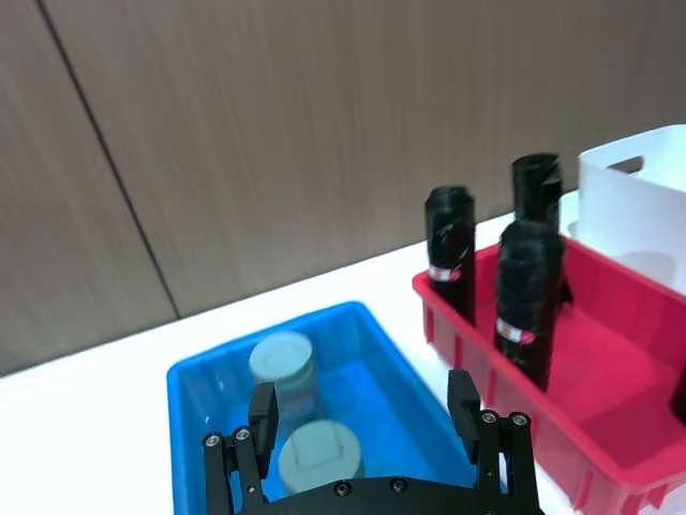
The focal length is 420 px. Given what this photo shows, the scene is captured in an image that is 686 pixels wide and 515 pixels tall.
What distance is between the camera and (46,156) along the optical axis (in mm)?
390

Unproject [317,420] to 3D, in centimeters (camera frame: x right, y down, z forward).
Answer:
(-2.2, 13.5, 33.9)

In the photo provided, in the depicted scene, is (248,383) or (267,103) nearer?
(248,383)

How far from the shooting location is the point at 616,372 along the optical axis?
1.199 ft

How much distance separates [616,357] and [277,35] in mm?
445

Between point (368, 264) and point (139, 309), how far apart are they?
0.947 ft

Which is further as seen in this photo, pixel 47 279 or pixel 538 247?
pixel 47 279

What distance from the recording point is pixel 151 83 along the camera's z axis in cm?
39.8

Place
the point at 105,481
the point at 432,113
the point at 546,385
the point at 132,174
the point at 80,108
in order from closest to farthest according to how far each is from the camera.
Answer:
the point at 546,385 < the point at 105,481 < the point at 80,108 < the point at 132,174 < the point at 432,113

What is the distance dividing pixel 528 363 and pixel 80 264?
44.0 centimetres

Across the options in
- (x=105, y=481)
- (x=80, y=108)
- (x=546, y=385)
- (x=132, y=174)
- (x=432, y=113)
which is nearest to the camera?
(x=546, y=385)

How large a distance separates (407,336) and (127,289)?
31.7 centimetres

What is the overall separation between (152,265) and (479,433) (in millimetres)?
420

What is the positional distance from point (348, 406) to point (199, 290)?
24.4 cm

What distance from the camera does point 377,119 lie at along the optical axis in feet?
1.646

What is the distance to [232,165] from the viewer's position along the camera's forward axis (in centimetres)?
46.0

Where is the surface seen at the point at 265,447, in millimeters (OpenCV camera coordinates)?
(-30, 74, 159)

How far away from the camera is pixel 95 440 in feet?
1.240

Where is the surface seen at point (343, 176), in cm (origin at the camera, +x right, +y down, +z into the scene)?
(-0.2, -9.3, 51.7)

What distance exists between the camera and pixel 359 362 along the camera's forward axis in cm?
41.2

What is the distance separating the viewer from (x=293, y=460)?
243mm

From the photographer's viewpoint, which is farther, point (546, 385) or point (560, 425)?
point (546, 385)

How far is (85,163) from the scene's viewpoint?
1.327 feet
